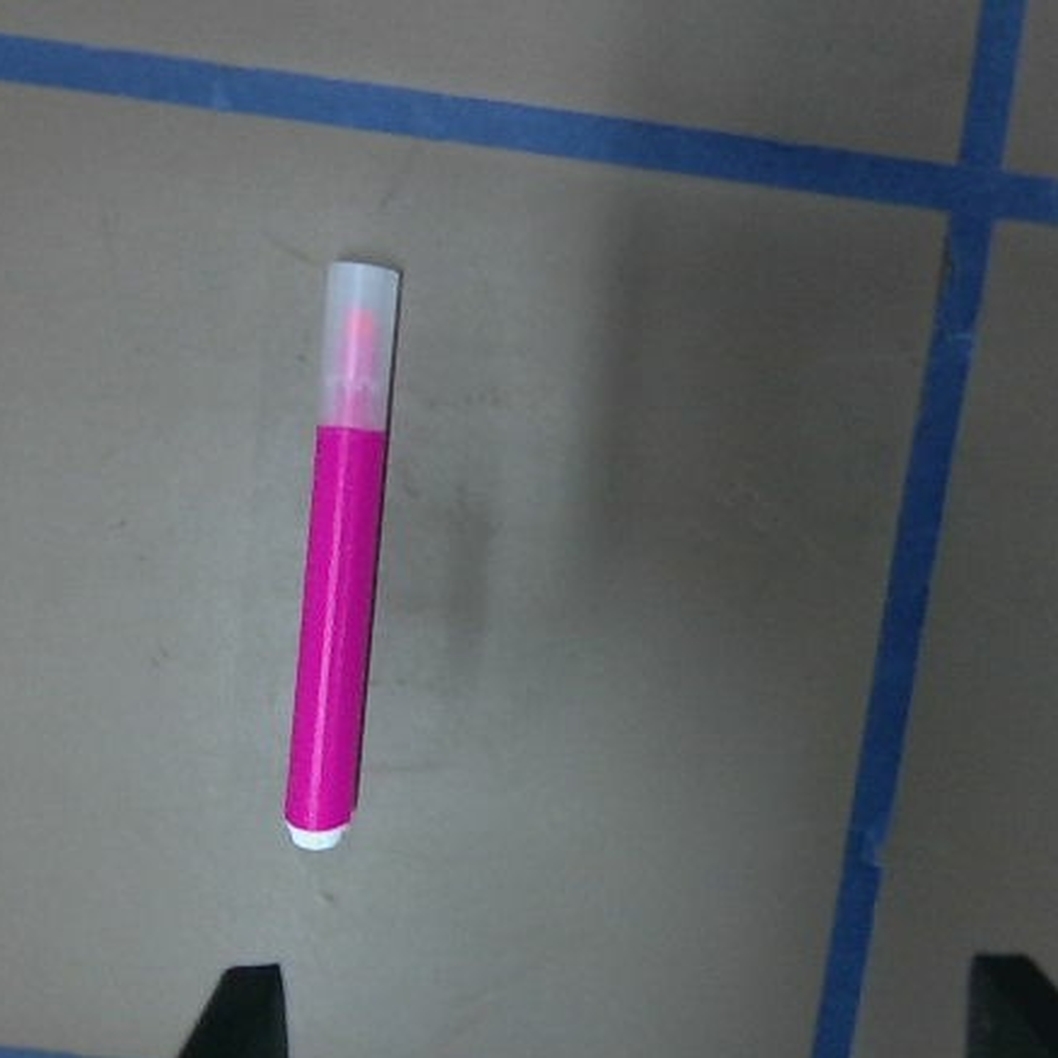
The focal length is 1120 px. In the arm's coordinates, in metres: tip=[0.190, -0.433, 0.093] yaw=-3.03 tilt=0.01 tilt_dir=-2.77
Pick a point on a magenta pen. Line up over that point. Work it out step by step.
Magenta pen: at (363, 291)
Where the gripper would land: (582, 768)
Gap right in the picture: about -0.048 m
Gap up in the picture: about 0.113 m
Picture right, in the arm's axes = (cos(yaw), sin(yaw)) = (cos(-3.03), sin(-3.03)) = (-0.994, -0.111)
Picture up, in the arm's axes = (-sin(yaw), cos(yaw)) = (0.111, -0.994)
Move = gap right * picture right + gap up * picture up = -0.048 * (-0.994, -0.111) + 0.113 * (0.111, -0.994) = (0.060, -0.107) m
Goal = tip + move = (0.190, -0.433) + (0.060, -0.107) = (0.250, -0.540) m
Distance to move = sqrt(0.060^2 + (-0.107)^2) = 0.123 m
Lined up before the move (within 0.02 m)? 0.123 >= 0.02, so no
